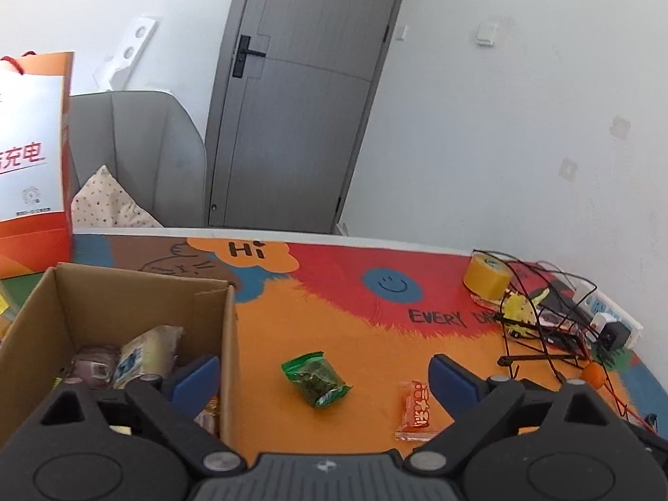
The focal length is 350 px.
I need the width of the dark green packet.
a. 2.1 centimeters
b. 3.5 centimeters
b.

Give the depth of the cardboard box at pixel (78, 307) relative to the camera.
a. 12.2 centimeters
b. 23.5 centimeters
b.

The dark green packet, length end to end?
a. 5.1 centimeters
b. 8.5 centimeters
a.

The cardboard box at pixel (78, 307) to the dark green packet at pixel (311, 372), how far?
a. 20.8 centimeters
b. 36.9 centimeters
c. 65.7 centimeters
a.

